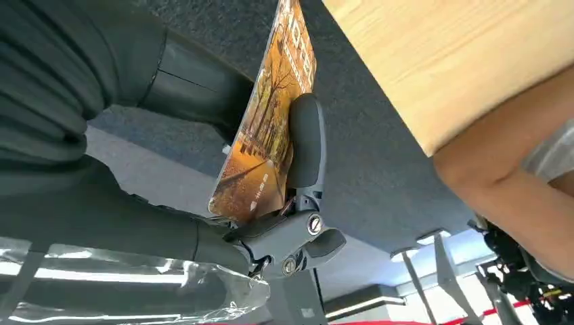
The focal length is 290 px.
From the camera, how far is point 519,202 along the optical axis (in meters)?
0.47

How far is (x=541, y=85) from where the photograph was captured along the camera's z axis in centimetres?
43.9

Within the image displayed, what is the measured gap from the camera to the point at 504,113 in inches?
17.97

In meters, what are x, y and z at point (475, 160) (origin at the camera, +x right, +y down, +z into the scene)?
(0.308, -0.007, 0.476)

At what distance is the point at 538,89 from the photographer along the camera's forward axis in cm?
43.9

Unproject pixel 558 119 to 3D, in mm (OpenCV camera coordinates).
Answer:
(403, -67, 432)

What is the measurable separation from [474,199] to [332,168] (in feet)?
4.58

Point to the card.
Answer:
(265,129)

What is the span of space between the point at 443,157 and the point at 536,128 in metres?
0.13

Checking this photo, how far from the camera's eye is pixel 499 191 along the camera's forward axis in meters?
0.48

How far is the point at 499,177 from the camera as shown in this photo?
0.47 meters

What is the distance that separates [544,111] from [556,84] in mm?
41

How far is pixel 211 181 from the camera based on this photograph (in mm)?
1769

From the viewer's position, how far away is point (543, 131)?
0.44 meters

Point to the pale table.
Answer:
(466, 61)
